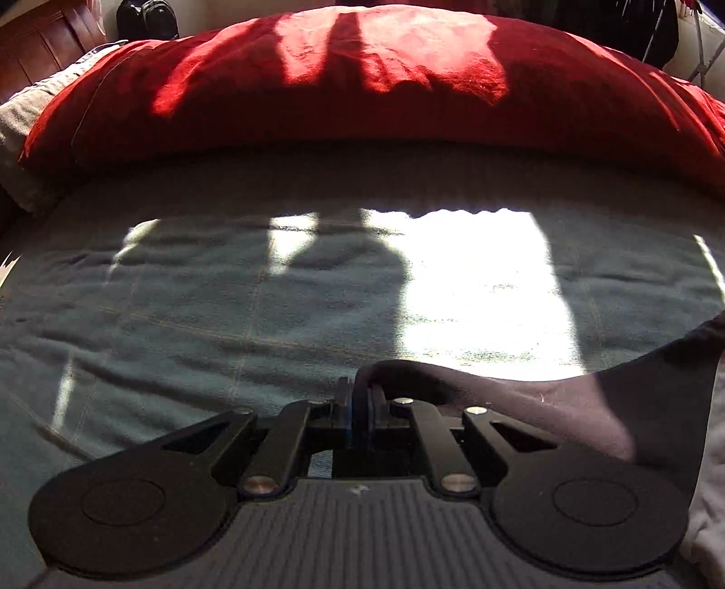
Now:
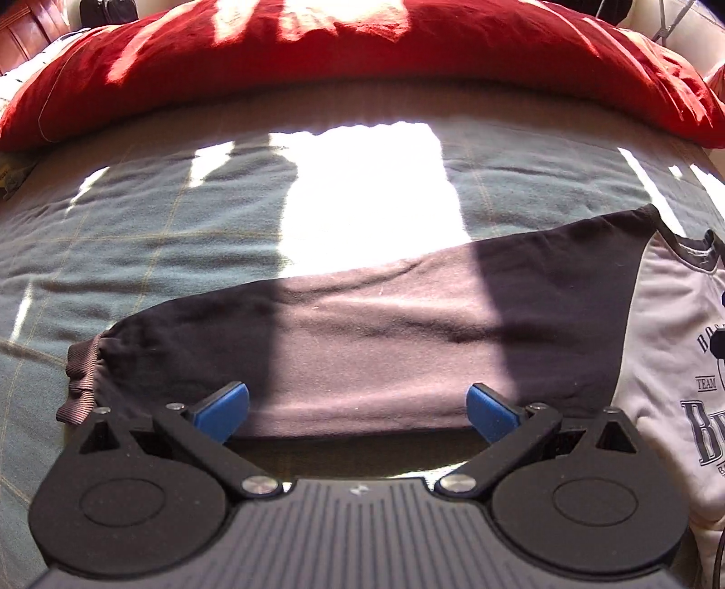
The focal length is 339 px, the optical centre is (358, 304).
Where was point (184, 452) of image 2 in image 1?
on the gripper
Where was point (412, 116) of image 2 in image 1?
[513, 201]
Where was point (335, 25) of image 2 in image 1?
[429, 78]
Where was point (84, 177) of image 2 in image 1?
[129, 227]
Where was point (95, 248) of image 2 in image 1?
[153, 335]
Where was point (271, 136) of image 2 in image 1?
[362, 213]
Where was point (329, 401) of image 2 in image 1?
hidden
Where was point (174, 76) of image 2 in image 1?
[236, 117]
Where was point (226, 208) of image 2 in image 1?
[324, 313]
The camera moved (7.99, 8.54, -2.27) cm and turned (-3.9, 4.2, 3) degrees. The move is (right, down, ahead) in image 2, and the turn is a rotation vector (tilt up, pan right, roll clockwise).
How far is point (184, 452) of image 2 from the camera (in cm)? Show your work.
In image 1: it moves with the camera, so can't triangulate
Depth by eye ≈ 7.2 cm
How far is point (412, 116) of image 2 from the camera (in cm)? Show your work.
In image 1: (513, 201)
Lens distortion: too large to triangulate
Depth by eye ≈ 37.7 cm
